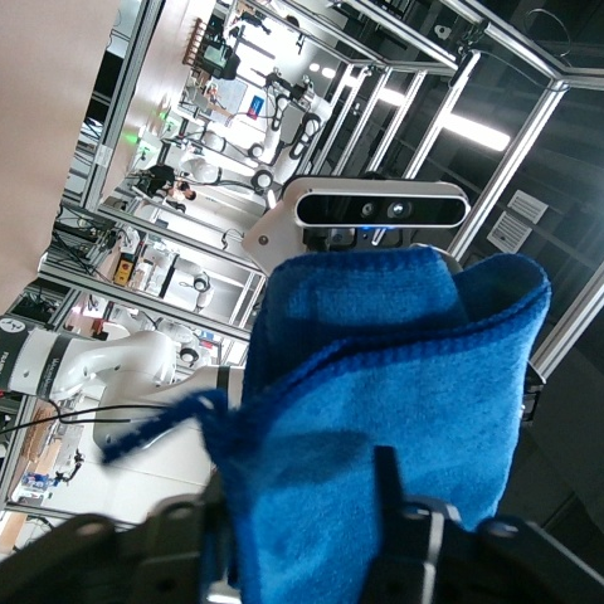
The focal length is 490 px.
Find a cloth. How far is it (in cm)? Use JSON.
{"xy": [378, 349], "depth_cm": 16.0}
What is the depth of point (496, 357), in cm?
16.7
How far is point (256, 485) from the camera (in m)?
0.160
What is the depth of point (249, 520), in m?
0.164
